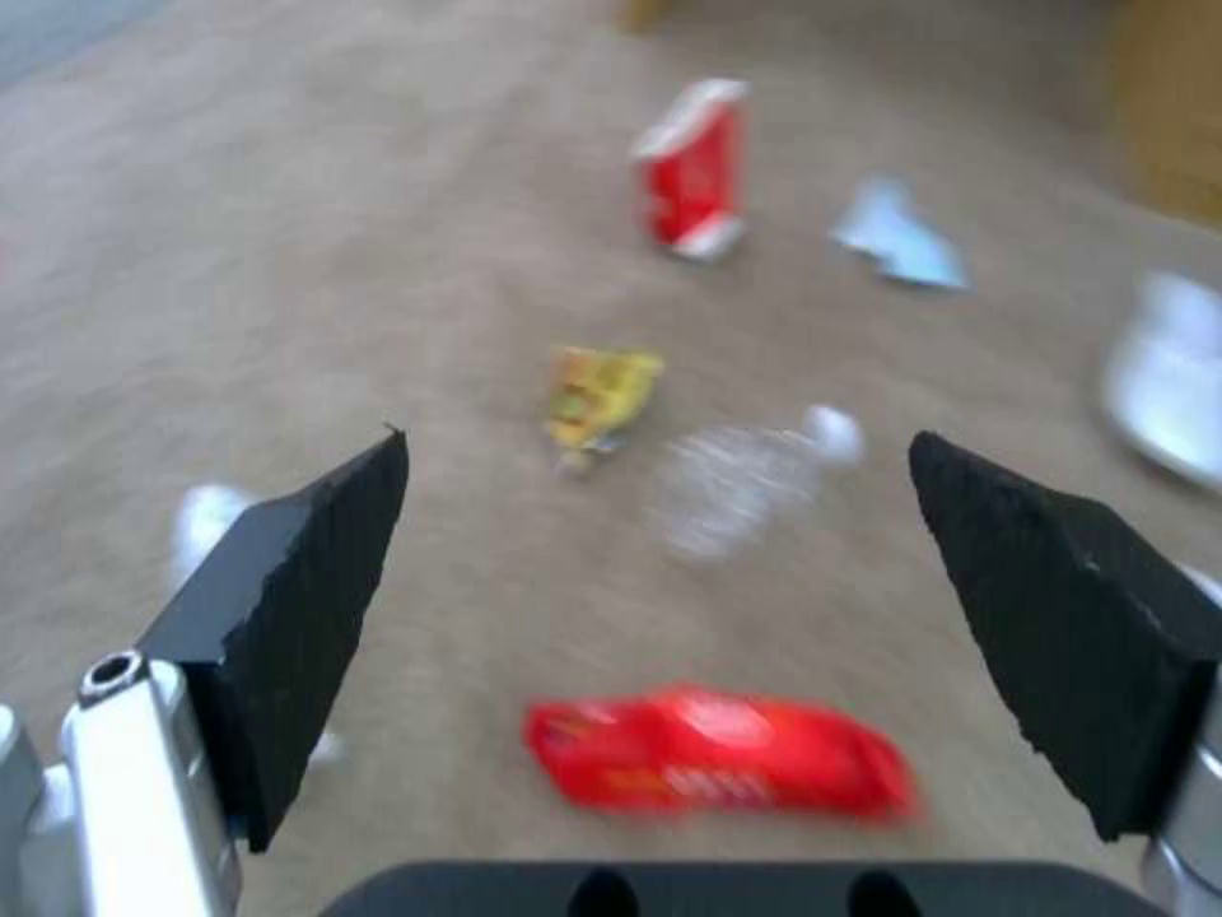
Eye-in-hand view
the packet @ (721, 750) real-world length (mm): 211
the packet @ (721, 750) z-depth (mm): 330
